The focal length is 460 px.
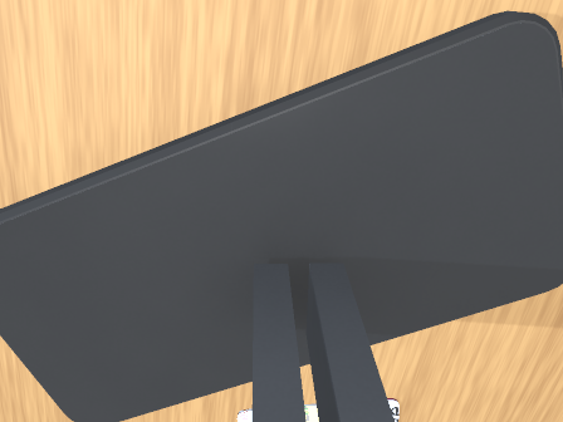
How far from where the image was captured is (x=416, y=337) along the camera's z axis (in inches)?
5.63

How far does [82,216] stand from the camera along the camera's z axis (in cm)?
11.0

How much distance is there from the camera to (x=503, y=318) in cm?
14.2

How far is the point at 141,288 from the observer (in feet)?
0.394

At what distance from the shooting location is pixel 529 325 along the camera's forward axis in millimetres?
144

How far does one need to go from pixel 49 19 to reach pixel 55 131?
0.083 feet

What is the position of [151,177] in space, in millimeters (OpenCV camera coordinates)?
(-31, -8, 107)

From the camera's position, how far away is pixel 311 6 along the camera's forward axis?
10.0 centimetres

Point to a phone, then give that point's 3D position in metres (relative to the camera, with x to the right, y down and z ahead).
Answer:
(297, 187), at (0.004, -0.006, 0.110)

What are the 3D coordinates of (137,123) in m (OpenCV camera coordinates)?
(-0.035, -0.021, 0.109)

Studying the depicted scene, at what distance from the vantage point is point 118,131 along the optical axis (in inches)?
4.32

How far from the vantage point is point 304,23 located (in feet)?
0.334
